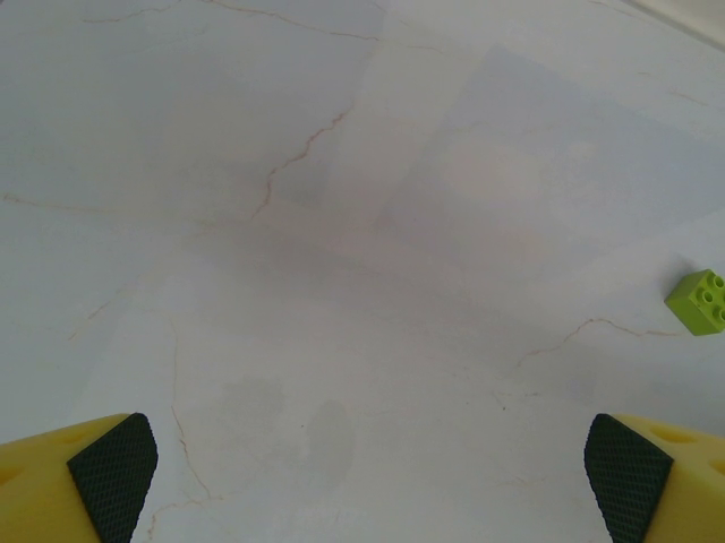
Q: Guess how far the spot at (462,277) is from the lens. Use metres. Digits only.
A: 0.27
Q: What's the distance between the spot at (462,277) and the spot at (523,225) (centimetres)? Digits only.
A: 6
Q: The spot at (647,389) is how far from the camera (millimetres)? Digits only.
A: 282
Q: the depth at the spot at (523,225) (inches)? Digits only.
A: 12
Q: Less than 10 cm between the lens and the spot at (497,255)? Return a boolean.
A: False
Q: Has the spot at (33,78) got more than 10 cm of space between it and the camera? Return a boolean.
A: True
